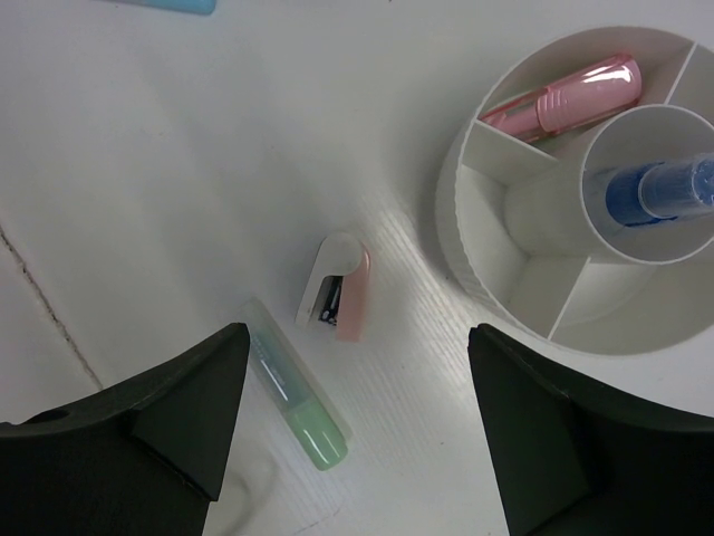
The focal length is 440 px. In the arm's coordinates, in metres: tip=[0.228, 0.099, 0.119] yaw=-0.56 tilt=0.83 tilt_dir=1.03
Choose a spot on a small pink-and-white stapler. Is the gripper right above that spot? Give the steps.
Small pink-and-white stapler: at (340, 288)
Where the gripper would land: (362, 304)
Error right in the image ≈ -0.013 m
Error up in the image ≈ 0.010 m
Image right, in the arm's axes = (cos(yaw), sin(yaw)) = (cos(-0.56), sin(-0.56)) = (0.847, -0.531)
Image up, in the arm's axes = (-sin(yaw), cos(yaw)) = (0.531, 0.847)
Move = error right × image right + error up × image up = -0.013 × (0.847, -0.531) + 0.010 × (0.531, 0.847) = (-0.006, 0.015) m
Goal = tip + move = (0.228, 0.099) + (-0.006, 0.015) = (0.222, 0.114) m
Distance to move = √((-0.006)² + 0.015²) = 0.016 m
Lined up (within 0.02 m)? 0.016 < 0.02, so yes
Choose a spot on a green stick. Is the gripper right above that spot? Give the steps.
Green stick: at (299, 400)
Where the gripper would land: (362, 304)
Error right in the image ≈ -0.041 m
Error up in the image ≈ -0.065 m
Image right, in the arm's axes = (cos(yaw), sin(yaw)) = (cos(-0.56), sin(-0.56)) = (0.847, -0.531)
Image up, in the arm's axes = (-sin(yaw), cos(yaw)) = (0.531, 0.847)
Move = error right × image right + error up × image up = -0.041 × (0.847, -0.531) + (-0.065) × (0.531, 0.847) = (-0.069, -0.033) m
Goal = tip + move = (0.228, 0.099) + (-0.069, -0.033) = (0.159, 0.066) m
Distance to move = √((-0.069)² + (-0.033)²) = 0.076 m
Lined up (within 0.02 m)? 0.076 ≥ 0.02, so no
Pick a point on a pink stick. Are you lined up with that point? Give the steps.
Pink stick: at (569, 95)
Where the gripper would land: (362, 304)
Error right in the image ≈ 0.105 m
Error up in the image ≈ 0.108 m
Image right, in the arm's axes = (cos(yaw), sin(yaw)) = (cos(-0.56), sin(-0.56)) = (0.847, -0.531)
Image up, in the arm's axes = (-sin(yaw), cos(yaw)) = (0.531, 0.847)
Move = error right × image right + error up × image up = 0.105 × (0.847, -0.531) + 0.108 × (0.531, 0.847) = (0.146, 0.036) m
Goal = tip + move = (0.228, 0.099) + (0.146, 0.036) = (0.374, 0.135) m
Distance to move = √(0.146² + 0.036²) = 0.150 m
Lined up (within 0.02 m)? 0.150 ≥ 0.02, so no
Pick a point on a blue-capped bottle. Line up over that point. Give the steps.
Blue-capped bottle: at (658, 188)
Where the gripper would land: (362, 304)
Error right in the image ≈ 0.099 m
Error up in the image ≈ 0.049 m
Image right, in the arm's axes = (cos(yaw), sin(yaw)) = (cos(-0.56), sin(-0.56)) = (0.847, -0.531)
Image up, in the arm's axes = (-sin(yaw), cos(yaw)) = (0.531, 0.847)
Move = error right × image right + error up × image up = 0.099 × (0.847, -0.531) + 0.049 × (0.531, 0.847) = (0.110, -0.011) m
Goal = tip + move = (0.228, 0.099) + (0.110, -0.011) = (0.338, 0.088) m
Distance to move = √(0.110² + (-0.011)²) = 0.111 m
Lined up before the move (within 0.02 m)? 0.111 ≥ 0.02, so no
